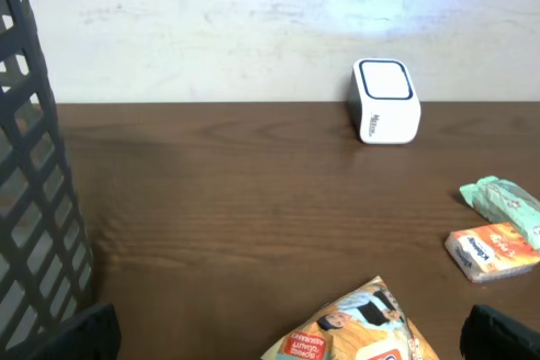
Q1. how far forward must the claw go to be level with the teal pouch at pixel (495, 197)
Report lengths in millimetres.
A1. 298 mm.

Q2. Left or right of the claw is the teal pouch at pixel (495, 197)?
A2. Right.

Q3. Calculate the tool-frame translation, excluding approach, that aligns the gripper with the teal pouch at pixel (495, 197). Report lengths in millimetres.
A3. 238 mm to the right, 106 mm down.

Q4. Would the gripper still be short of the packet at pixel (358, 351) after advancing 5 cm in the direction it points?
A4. Yes.

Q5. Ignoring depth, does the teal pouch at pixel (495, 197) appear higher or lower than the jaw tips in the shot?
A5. Higher.

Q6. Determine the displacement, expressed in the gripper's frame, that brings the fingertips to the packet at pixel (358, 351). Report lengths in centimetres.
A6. 4.6 cm to the right, 12.2 cm down, 9.5 cm forward.

